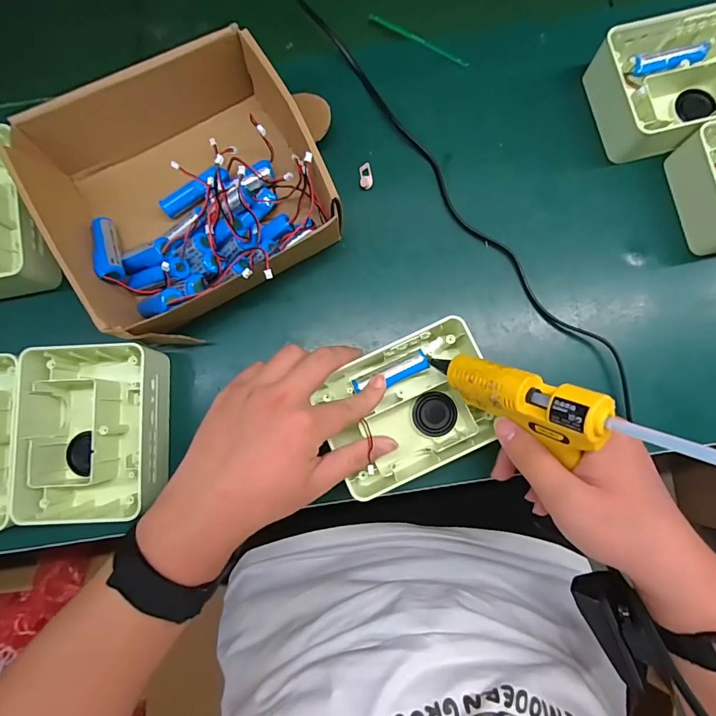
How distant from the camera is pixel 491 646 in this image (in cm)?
32.6

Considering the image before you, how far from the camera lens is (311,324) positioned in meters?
0.401

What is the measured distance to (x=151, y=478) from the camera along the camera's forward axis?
0.346 metres

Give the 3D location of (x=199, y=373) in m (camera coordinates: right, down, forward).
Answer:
(-0.150, 0.015, 0.397)

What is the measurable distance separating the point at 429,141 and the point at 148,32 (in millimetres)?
339

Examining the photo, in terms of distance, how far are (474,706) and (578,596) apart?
106 millimetres

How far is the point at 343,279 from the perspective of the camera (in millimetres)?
398

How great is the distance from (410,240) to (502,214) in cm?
9.2

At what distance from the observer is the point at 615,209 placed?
40.0cm

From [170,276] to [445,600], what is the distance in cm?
35.5

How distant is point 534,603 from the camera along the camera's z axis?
0.396 meters

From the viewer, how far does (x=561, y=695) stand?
31.3 cm

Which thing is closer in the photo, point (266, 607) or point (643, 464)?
point (643, 464)

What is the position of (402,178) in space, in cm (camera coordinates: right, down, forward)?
(4.3, -17.3, 40.2)

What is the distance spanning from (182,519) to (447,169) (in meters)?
0.374

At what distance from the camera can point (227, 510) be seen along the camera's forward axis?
27.5 centimetres

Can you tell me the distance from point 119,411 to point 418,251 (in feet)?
1.022

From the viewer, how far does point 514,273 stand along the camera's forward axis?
390mm

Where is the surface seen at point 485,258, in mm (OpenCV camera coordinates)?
(119, -94, 392)

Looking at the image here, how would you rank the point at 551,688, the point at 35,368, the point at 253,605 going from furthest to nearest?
the point at 253,605 > the point at 35,368 > the point at 551,688

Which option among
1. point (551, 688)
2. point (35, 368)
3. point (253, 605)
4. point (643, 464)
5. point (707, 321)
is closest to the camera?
point (643, 464)

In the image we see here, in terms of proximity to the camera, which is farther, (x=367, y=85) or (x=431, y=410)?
(x=367, y=85)

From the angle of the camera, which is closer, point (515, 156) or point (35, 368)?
point (35, 368)
